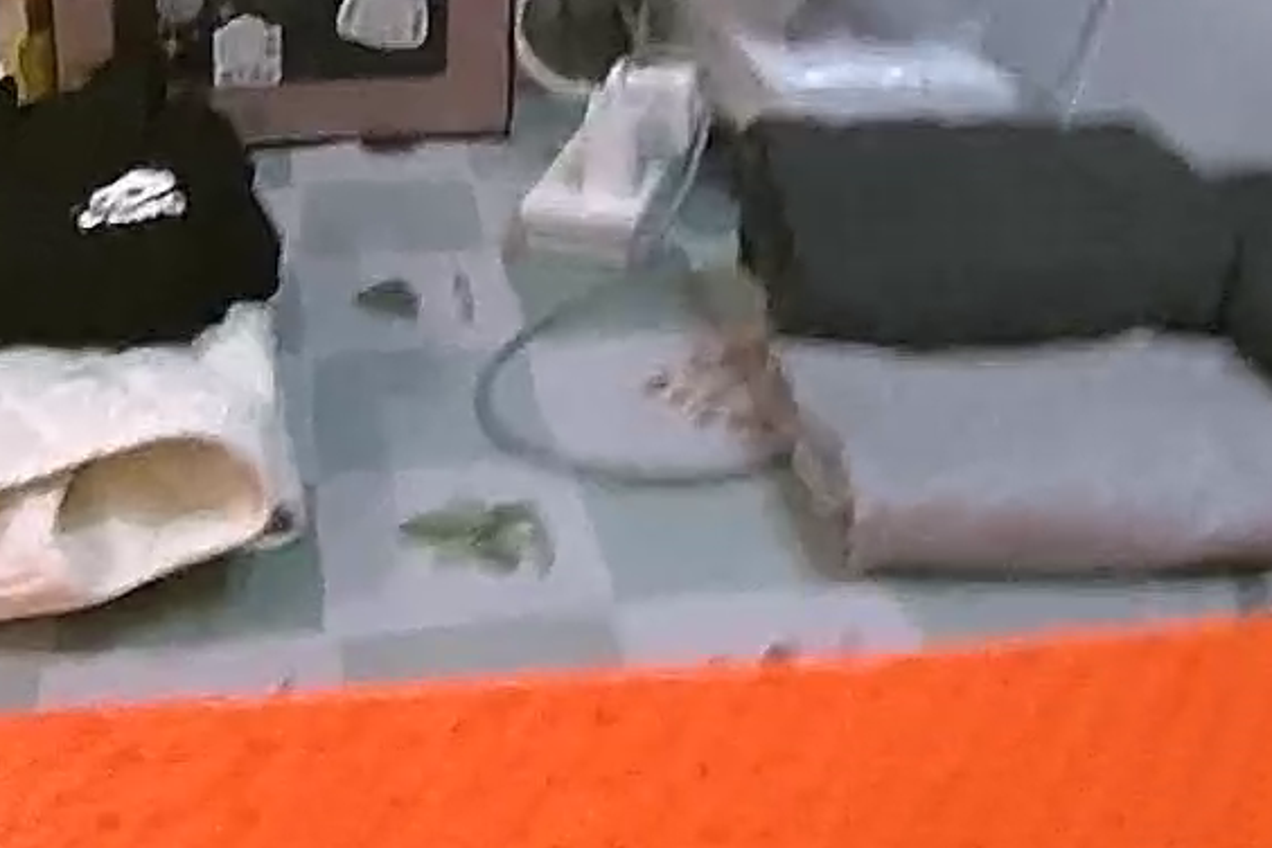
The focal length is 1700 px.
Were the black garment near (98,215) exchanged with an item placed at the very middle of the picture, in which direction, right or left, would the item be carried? left
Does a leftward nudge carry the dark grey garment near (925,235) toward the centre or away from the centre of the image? toward the centre
